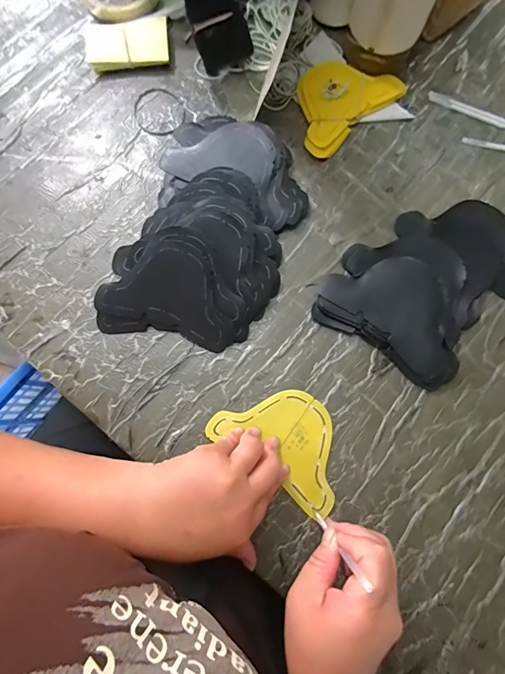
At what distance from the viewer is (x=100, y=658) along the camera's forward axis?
0.635 ft

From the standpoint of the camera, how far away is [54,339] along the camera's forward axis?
37.2 cm

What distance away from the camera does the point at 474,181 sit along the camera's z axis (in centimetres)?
42.1

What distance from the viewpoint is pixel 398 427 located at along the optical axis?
0.364 m

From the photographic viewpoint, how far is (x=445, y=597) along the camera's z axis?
1.086 feet

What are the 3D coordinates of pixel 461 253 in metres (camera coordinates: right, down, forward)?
(0.218, -0.087, 0.387)

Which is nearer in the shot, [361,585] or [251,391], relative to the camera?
[361,585]

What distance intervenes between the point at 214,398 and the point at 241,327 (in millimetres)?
75

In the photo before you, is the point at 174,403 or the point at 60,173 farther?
the point at 60,173

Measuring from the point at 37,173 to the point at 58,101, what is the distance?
0.098 metres

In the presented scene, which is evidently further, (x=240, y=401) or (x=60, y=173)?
(x=60, y=173)

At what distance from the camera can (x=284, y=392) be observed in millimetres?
367

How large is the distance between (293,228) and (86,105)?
0.280 m

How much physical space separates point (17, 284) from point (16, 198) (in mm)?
99

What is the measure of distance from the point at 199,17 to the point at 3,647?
0.522 metres

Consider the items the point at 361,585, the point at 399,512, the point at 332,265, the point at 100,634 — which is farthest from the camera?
the point at 332,265

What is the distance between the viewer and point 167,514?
10.46 inches

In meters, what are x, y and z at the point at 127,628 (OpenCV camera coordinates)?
(-0.070, 0.164, 0.209)

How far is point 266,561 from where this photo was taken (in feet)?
1.092

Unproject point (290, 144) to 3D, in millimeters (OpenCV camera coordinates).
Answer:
(44, -220, 426)

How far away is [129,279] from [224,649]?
0.998 ft

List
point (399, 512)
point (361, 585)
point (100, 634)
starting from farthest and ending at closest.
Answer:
1. point (399, 512)
2. point (361, 585)
3. point (100, 634)

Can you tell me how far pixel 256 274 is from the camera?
373 millimetres
